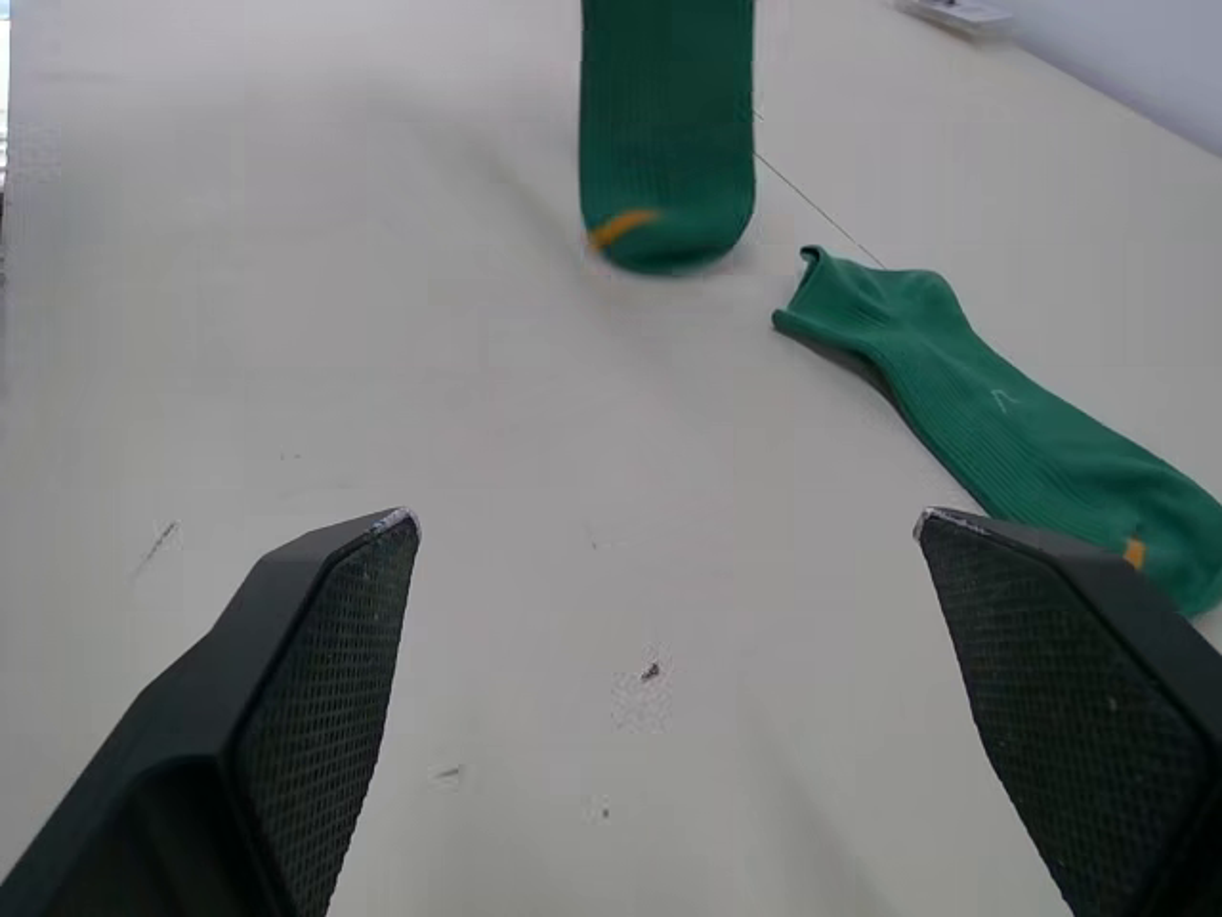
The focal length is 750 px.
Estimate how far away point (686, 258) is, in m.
0.38
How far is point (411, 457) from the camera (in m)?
0.26
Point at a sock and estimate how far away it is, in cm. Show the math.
Position in the image: (669, 123)
Edges: (581, 136), (751, 136)
Size in pixels = 751 − 581 = 170 px
Actual size ≈ 8.2 cm
Depth = focal length × actual size / size in pixels = 750 × 8.2 / 170 = 36.2 cm
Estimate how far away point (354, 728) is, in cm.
7.8
